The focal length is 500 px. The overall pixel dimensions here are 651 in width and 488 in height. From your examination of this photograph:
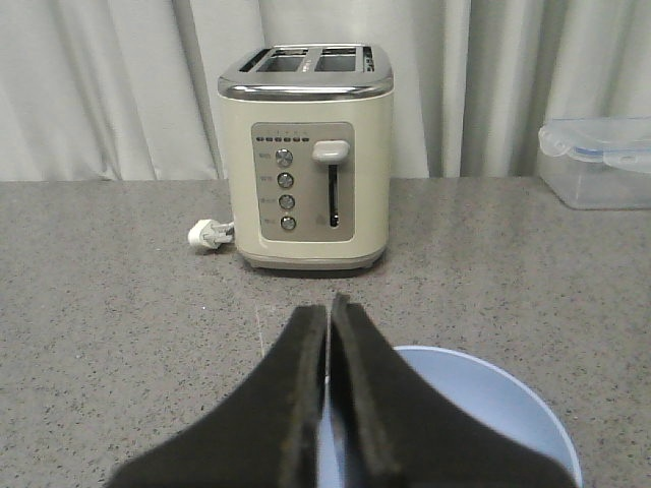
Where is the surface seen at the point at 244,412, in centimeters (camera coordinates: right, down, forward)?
(-1.2, 2.7, 7.2)

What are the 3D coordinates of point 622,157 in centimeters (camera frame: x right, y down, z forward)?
(31.9, -6.9, 54.3)

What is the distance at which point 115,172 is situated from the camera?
27.92 inches

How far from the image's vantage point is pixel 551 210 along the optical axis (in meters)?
0.588

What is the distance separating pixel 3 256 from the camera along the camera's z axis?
0.528 meters

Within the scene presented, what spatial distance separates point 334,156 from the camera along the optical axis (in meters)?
0.390

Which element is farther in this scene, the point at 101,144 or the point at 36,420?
the point at 101,144

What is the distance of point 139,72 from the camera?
63.1 cm

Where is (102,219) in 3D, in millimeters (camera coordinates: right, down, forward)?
(-267, -3, 599)

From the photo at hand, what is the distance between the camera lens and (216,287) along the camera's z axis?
0.467 metres

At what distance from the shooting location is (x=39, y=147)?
690mm

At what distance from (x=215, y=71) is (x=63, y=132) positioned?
0.759ft

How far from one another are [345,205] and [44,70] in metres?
0.464

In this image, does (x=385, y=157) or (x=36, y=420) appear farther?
(x=385, y=157)

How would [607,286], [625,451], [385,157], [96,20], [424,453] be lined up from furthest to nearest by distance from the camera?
[96,20], [607,286], [385,157], [625,451], [424,453]

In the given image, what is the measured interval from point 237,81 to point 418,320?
24.6 cm

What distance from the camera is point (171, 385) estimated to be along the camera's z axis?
35.9 cm

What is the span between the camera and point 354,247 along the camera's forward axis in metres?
0.450

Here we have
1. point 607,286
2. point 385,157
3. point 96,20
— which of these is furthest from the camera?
point 96,20

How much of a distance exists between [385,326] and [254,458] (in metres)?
0.358

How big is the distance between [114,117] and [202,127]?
0.380ft

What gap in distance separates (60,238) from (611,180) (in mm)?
619

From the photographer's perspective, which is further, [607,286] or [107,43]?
[107,43]
